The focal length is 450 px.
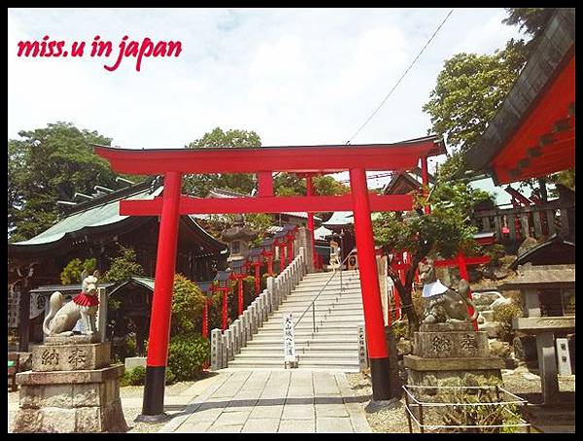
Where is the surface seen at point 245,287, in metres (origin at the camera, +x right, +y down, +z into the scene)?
(-2.01, 2.90, 19.58)

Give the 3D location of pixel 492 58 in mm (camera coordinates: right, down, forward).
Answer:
(10835, -8736, 24234)

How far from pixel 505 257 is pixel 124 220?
15.8 metres

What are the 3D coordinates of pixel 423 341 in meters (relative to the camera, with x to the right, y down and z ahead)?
(2.01, 1.85, 6.86)

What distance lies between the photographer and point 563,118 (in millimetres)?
4973

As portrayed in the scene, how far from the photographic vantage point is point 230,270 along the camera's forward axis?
59.3 feet

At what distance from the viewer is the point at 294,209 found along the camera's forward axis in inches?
364

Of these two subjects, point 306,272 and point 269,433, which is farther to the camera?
point 306,272

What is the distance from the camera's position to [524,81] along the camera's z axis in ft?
15.0

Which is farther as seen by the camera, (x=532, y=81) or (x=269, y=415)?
(x=269, y=415)

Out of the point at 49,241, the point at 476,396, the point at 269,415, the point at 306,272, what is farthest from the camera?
the point at 306,272

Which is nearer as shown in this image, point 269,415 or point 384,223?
point 269,415

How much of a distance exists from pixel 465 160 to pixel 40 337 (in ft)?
65.8

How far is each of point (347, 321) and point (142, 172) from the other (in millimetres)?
9559

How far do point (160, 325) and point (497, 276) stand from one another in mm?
15163

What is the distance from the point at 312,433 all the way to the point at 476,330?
2953 millimetres

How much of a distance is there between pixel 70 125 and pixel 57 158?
7.09 metres

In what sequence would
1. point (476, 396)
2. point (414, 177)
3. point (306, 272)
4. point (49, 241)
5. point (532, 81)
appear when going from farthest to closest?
point (414, 177) > point (306, 272) > point (49, 241) > point (476, 396) > point (532, 81)

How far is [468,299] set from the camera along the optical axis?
7.29 metres

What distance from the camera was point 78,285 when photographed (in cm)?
1586

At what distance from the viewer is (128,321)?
16.6m

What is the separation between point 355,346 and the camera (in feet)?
46.2

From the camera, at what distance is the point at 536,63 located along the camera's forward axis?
421 cm
